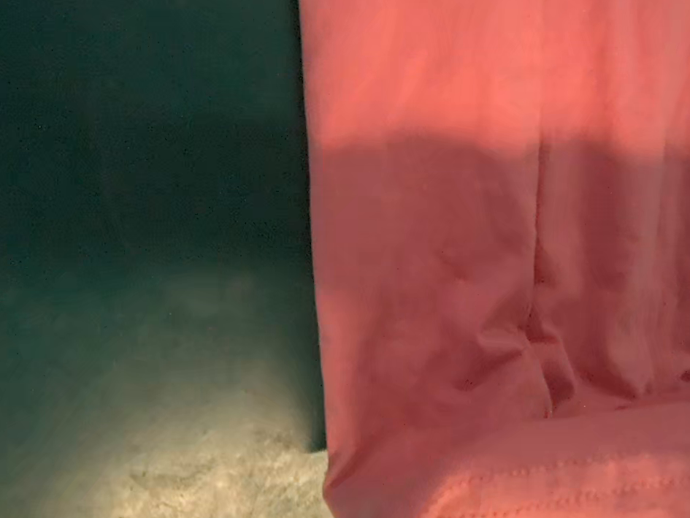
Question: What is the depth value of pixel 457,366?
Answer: around 19.7 cm

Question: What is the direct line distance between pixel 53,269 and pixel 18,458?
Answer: around 6.0 cm

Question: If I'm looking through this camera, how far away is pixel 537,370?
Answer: around 19.9 cm

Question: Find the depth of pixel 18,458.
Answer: around 17.6 cm

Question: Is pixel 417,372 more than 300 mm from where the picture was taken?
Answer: nope

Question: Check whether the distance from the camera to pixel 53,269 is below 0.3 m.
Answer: yep

